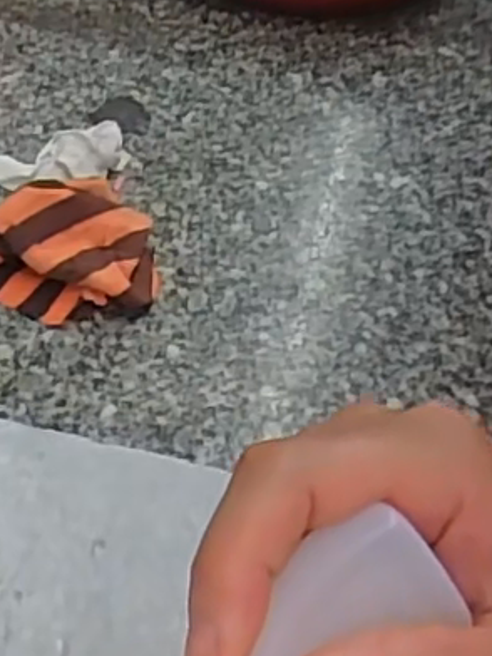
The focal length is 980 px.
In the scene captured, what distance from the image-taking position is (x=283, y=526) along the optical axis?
0.19m

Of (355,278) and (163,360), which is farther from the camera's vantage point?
(355,278)

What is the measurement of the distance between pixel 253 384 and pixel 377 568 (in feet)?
0.88

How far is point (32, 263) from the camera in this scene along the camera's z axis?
460 mm

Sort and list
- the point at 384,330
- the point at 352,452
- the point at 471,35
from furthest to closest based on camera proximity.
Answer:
the point at 471,35, the point at 384,330, the point at 352,452

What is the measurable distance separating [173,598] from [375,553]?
0.20 m

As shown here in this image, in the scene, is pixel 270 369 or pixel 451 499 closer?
pixel 451 499

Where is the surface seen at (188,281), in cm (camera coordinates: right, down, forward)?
(-3.0, -2.3, 49.6)

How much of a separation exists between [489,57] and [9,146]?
339mm

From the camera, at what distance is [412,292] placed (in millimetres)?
518

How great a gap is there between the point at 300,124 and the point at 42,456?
0.944 feet

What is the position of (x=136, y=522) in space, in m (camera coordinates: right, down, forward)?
(-0.045, 0.079, 0.399)

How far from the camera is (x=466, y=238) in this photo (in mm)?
552

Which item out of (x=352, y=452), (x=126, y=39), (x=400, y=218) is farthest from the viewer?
(x=126, y=39)

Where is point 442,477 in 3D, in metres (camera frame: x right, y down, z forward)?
(0.039, 0.030, 0.204)

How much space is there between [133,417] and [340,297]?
13.4 centimetres

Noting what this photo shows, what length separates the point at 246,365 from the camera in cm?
46.6

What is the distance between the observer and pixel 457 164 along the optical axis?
0.60 meters

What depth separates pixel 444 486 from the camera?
204mm

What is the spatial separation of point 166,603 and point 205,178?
259 mm

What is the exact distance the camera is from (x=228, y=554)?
185 millimetres

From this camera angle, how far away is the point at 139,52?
62.7 centimetres

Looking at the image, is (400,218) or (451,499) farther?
(400,218)
